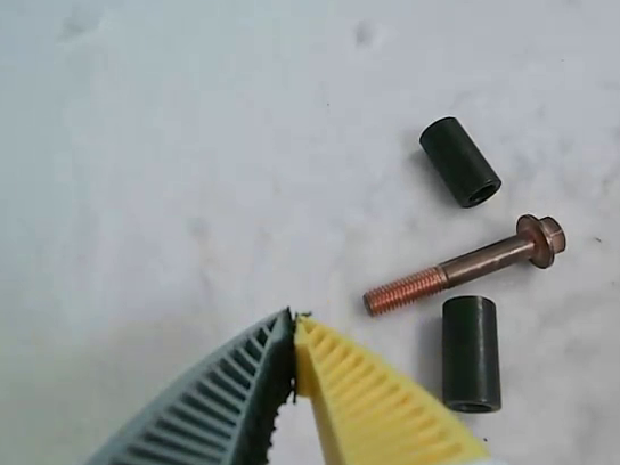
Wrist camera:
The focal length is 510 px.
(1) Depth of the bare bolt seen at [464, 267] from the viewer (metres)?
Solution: The depth is 0.180 m.
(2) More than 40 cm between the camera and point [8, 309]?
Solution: no
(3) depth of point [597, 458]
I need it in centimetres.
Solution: 15.8 cm.
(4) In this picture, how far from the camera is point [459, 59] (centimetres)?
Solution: Close to 24.0 cm.
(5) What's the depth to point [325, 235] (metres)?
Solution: About 0.197 m from the camera.
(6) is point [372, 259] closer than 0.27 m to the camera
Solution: yes
